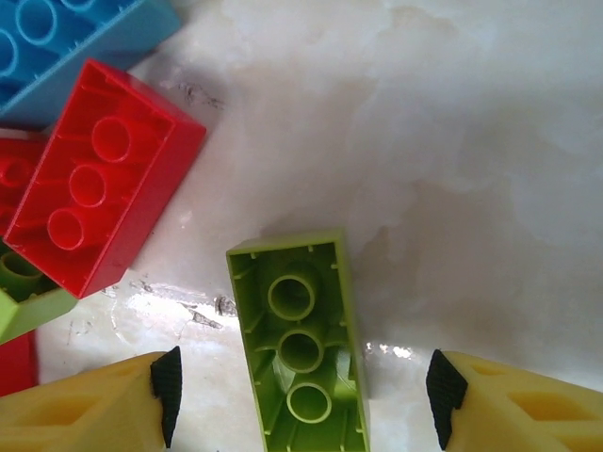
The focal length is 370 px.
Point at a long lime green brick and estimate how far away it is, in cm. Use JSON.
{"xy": [287, 270], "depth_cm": 11.0}
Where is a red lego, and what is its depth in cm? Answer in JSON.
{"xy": [122, 148], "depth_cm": 10.5}
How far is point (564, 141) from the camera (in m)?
0.103
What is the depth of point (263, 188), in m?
0.121
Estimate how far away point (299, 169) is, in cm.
11.8
